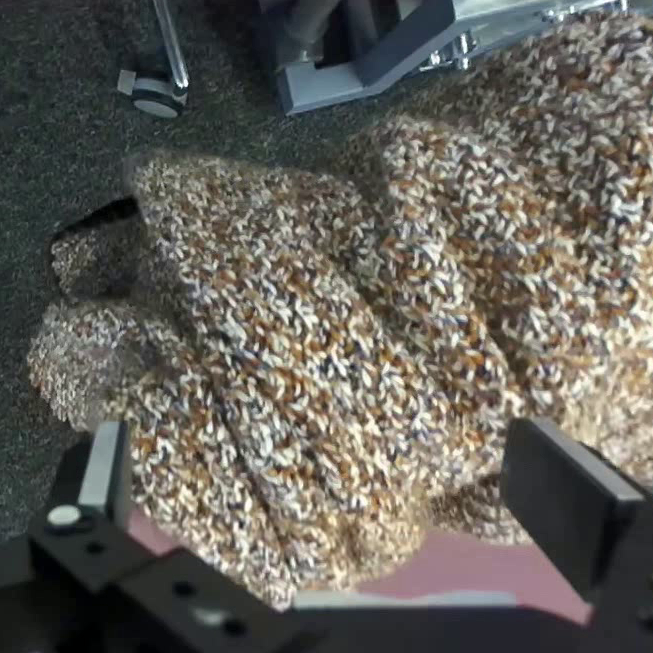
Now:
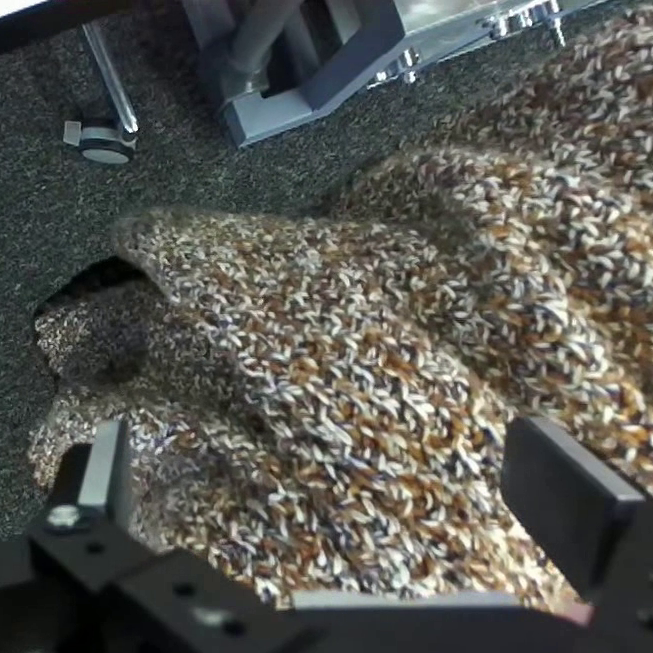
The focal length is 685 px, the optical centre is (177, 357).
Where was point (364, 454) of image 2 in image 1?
[254, 347]
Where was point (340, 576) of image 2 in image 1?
[222, 444]
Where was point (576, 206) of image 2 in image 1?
[472, 170]
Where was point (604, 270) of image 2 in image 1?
[479, 224]
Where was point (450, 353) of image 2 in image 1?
[348, 281]
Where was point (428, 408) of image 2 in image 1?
[313, 319]
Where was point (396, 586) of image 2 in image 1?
[263, 456]
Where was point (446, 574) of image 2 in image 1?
[304, 452]
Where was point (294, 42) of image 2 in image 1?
[354, 17]
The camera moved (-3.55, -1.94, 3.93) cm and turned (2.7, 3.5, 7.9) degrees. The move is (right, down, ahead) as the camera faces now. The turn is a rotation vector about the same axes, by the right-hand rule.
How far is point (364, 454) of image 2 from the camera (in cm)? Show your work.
Match in image 1: (254, 347)
Lens distortion: small
Without the rotation = (254, 347) rotated by (-2.7, -3.5, -7.9) degrees = (212, 372)
Shift in x = 212 - 364 = -152 px
Pixels from centre = 212 - 177 = 35 px
Depth = (focal length · move right - pixels from centre · move ahead) / shift = (685 · (-3.55) - 35 · 3.93) / (-152) = (-2431.75 - 137.55) / (-152) = -2569.3 / (-152) = 16.9 cm
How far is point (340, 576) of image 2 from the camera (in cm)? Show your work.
Match in image 1: (222, 444)
Lens distortion: small
Without the rotation = (222, 444) rotated by (-2.7, -3.5, -7.9) degrees = (194, 472)
Shift in x = 194 - 340 = -146 px
Pixels from centre = 194 - 177 = 17 px
Depth = (focal length · move right - pixels from centre · move ahead) / shift = (685 · (-3.55) - 17 · 3.93) / (-146) = (-2431.75 - 66.81) / (-146) = -2498.56 / (-146) = 17.1 cm
